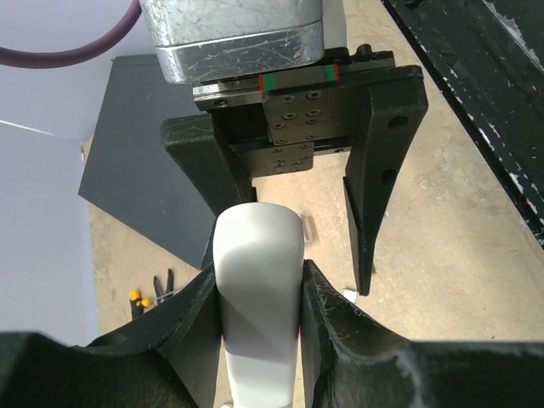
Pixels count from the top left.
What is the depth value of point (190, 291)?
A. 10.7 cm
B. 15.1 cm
A.
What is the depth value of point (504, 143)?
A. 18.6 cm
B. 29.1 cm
B.
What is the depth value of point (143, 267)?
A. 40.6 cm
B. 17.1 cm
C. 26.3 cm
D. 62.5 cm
D.
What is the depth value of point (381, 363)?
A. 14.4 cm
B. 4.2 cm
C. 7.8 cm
B.
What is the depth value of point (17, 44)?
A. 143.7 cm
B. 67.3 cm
B.
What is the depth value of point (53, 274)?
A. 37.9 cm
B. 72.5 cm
B.
